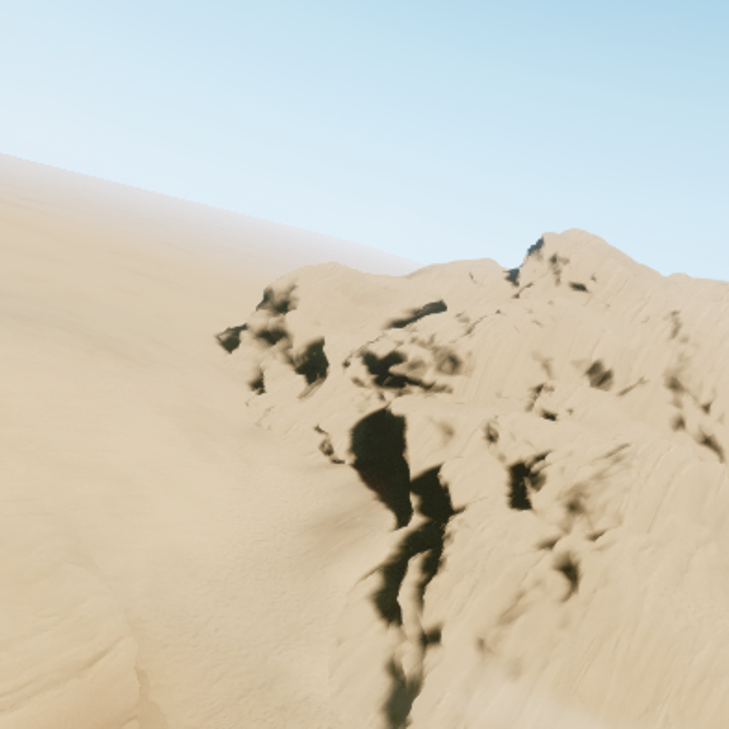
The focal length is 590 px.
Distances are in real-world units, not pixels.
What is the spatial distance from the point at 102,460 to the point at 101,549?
295 inches

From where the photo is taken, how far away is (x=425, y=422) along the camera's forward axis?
46.0 meters

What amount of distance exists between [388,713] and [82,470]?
2063 centimetres

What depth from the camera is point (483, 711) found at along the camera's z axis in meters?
23.8

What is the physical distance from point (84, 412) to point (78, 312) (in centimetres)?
4382

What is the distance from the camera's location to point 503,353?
50837 millimetres

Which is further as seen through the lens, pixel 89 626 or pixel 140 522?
pixel 140 522

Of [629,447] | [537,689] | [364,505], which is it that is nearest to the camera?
[537,689]

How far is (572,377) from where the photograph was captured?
169ft

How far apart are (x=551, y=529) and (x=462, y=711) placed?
11.9m

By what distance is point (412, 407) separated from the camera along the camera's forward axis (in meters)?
49.4

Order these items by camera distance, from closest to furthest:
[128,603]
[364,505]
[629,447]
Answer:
[128,603] < [629,447] < [364,505]

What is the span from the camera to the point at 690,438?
48.2 m

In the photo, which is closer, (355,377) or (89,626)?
(89,626)

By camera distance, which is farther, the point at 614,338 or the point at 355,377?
the point at 355,377

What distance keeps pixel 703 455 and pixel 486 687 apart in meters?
31.1

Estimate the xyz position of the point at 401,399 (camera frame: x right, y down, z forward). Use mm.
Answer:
(3074, 3127, 51926)

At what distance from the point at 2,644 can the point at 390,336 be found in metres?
44.8

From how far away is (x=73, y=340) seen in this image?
52.6m

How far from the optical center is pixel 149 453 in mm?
38695

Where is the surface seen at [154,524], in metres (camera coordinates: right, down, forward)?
(-11.86, 9.02, 32.63)

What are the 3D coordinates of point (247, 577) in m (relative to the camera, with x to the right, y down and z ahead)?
(-6.55, 11.87, 32.50)

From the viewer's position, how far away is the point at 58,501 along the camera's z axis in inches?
1173
